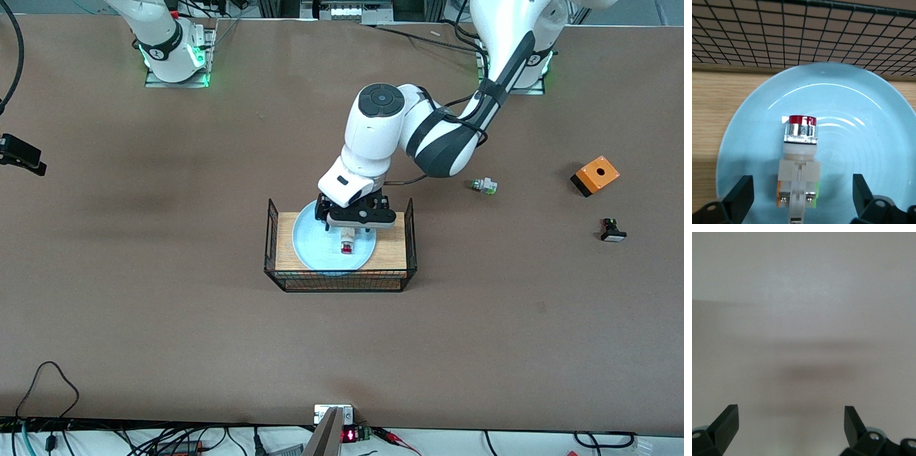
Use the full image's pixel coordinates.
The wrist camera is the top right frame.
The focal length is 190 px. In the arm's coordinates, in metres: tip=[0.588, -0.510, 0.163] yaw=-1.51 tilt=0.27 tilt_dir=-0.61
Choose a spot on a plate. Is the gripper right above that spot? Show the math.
Plate: pixel (879, 136)
Where the gripper would land: (803, 181)
Offset right in the image: about 0.078 m
Offset up in the image: about 0.035 m
Image right, in the arm's axes = (cos(yaw), sin(yaw)) = (cos(-1.51), sin(-1.51)) = (0.061, -0.998)
Image up, in the arm's axes = (-sin(yaw), cos(yaw)) = (0.998, 0.061)
Move = offset right * image right + offset up * image up = 0.078 * (0.061, -0.998) + 0.035 * (0.998, 0.061) = (0.040, -0.076) m
Goal = tip + move = (0.588, -0.510) + (0.040, -0.076) = (0.628, -0.586) m
Length of the move = sqrt(0.040^2 + (-0.076)^2) = 0.086 m
Lined up (within 0.02 m)? 0.086 >= 0.02, so no
